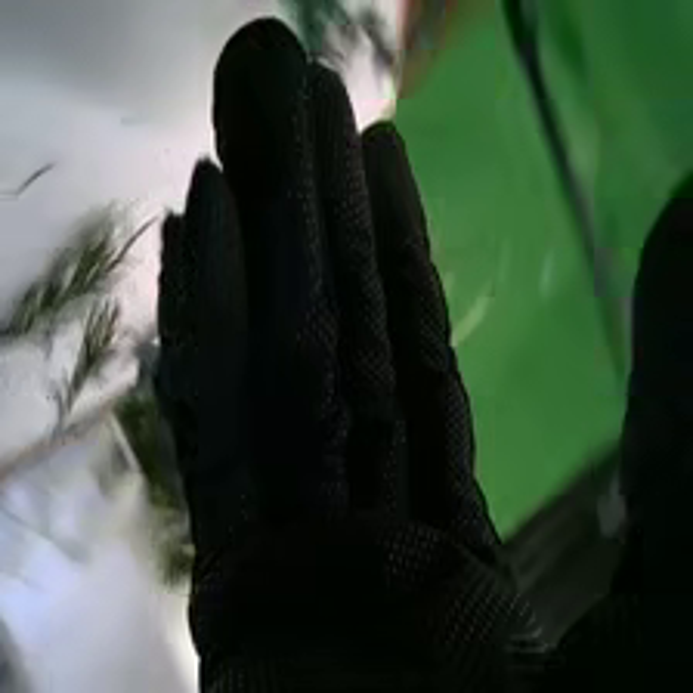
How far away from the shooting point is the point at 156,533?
269.9 cm

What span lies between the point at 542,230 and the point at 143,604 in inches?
117.50

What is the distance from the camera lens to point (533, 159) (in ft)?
4.217

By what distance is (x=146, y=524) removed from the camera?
2.674m

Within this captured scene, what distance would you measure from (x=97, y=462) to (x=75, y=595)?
59.6cm

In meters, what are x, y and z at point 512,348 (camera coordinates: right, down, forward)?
(0.618, 0.009, 1.326)

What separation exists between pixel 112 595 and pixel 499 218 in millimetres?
3003

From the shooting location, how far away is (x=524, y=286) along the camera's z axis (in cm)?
131.6

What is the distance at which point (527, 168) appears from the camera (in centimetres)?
128.8

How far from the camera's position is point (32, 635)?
8.559 ft

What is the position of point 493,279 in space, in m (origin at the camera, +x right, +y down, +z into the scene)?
(0.539, -0.135, 1.308)

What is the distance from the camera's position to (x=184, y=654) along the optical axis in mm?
2676

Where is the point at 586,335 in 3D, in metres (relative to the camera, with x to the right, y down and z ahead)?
(0.901, -0.017, 1.320)

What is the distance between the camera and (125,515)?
103.08 inches

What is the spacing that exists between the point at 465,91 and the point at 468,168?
0.156 metres

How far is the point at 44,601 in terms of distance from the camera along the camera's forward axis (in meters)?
2.588
